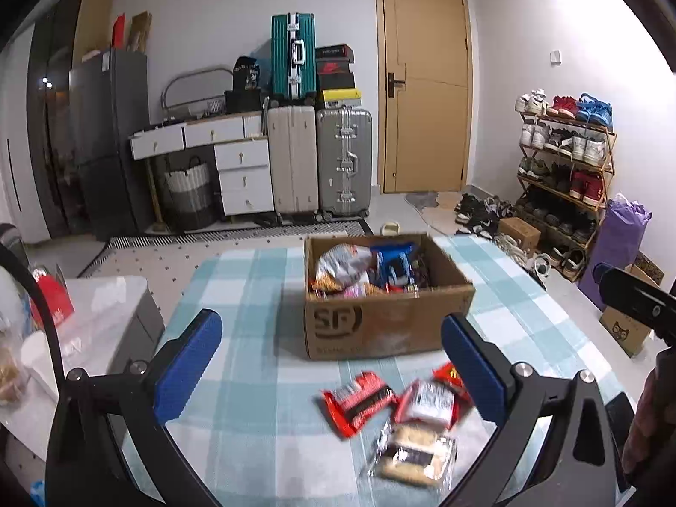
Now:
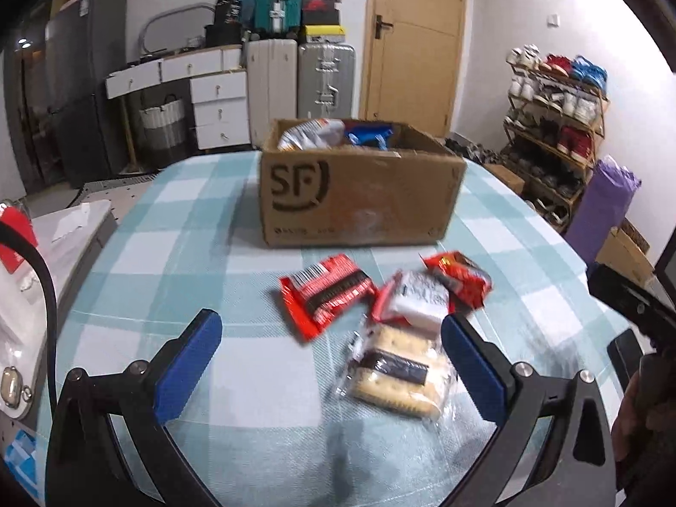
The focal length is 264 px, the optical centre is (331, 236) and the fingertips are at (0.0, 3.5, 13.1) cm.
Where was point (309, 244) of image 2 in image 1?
[344, 357]
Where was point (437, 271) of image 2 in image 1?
[445, 382]
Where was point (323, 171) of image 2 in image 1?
[357, 313]
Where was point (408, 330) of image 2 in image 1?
[421, 426]
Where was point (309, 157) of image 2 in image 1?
[346, 304]
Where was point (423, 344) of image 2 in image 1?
[431, 437]
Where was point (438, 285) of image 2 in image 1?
[446, 391]
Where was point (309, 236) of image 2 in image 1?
[345, 352]
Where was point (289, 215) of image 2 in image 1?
[329, 340]
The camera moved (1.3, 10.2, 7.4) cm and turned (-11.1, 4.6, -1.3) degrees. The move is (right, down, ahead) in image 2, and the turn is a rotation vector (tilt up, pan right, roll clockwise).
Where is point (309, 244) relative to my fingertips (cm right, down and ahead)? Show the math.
Match in image 1: (344, 357)
Lens distortion: too large to triangulate
Depth ≈ 34.4 cm
Right of the camera = (x − centre x) × depth / focal length = (309 − 331) × 34.4 / 264 = -2.9 cm
Down from the camera = (y − centre y) × depth / focal length = (244 − 236) × 34.4 / 264 = 1.0 cm
Offset = (right, down, depth) − fingertips = (-2.9, 1.0, 34.4) − (0.0, 3.5, 13.1) = (-2.9, -2.5, 21.3) cm
Between the fingers? no
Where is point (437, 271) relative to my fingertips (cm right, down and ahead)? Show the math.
Match in image 1: (445, 382)
Lens distortion: too large to triangulate
Depth ≈ 23.9 cm
Right of the camera ≈ 10.3 cm
Down from the camera ≈ 3.3 cm
Offset = (right, down, depth) − fingertips = (10.3, 3.3, 23.9) − (0.0, 3.5, 13.1) = (10.3, -0.2, 10.8) cm
Between the fingers? no
